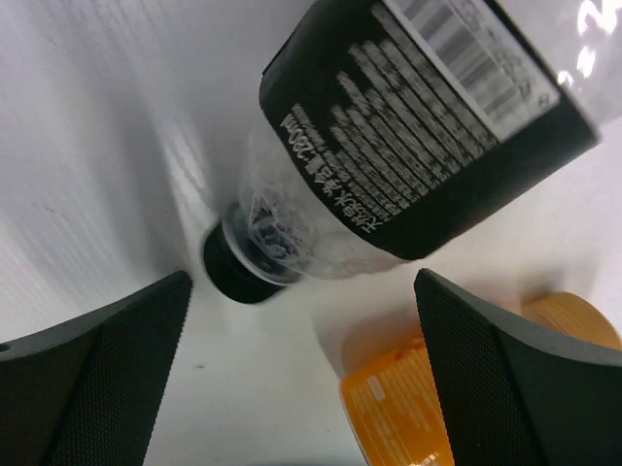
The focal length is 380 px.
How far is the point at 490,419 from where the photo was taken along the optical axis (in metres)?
0.087

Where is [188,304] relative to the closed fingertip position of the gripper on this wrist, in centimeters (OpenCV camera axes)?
(-4.4, 0.3, 0.5)

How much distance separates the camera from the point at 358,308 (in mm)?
173

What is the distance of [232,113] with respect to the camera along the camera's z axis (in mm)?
118

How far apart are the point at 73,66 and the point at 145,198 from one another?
44mm

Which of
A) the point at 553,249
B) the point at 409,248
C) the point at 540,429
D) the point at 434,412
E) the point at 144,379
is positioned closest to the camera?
the point at 540,429

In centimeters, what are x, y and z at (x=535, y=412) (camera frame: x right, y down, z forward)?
(4.0, 3.2, 6.8)

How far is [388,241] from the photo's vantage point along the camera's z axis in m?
0.088

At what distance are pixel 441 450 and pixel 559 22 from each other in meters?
0.153

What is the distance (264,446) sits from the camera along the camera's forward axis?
0.229 m

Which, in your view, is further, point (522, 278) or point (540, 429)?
point (522, 278)

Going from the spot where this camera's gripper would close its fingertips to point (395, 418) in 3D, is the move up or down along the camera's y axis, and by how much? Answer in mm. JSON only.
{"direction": "down", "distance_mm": 48}

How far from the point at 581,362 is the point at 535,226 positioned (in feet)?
0.376

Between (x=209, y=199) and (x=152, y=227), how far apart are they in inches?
0.94

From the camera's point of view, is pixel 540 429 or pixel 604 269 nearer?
pixel 540 429

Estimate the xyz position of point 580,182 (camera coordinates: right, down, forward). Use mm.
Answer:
(105, -22, 150)

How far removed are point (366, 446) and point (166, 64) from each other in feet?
0.500

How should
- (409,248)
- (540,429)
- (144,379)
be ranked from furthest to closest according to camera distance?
(144,379), (409,248), (540,429)

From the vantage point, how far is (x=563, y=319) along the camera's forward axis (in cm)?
16.3

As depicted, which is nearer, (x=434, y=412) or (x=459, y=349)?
(x=459, y=349)

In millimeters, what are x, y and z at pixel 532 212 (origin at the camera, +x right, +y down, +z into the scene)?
(89, -10, 155)

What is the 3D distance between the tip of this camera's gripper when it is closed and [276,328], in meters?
0.032

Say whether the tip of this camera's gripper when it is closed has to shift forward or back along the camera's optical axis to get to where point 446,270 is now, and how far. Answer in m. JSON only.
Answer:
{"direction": "forward", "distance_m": 0.019}

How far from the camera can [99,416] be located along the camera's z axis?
0.092m

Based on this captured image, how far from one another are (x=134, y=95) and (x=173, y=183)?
0.029 metres

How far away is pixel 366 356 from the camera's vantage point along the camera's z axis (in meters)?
0.193

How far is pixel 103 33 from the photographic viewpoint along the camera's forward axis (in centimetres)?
10.1
